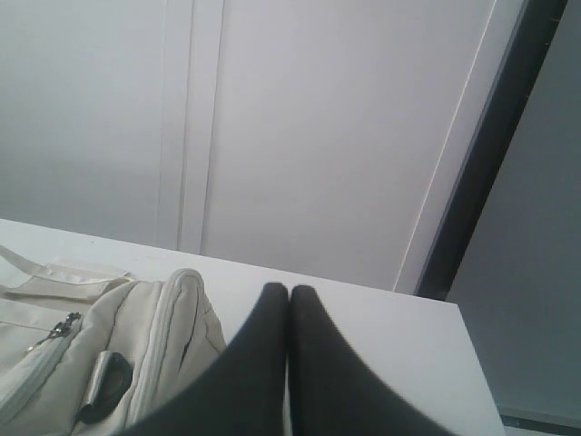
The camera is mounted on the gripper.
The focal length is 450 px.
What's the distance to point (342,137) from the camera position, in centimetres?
About 105.8 centimetres

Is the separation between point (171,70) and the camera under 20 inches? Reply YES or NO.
NO

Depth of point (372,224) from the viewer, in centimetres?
About 116.2 centimetres

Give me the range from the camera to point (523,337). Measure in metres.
About 1.258 metres

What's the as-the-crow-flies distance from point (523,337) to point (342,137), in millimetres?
About 772 millimetres

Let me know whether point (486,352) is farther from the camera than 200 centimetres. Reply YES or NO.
NO

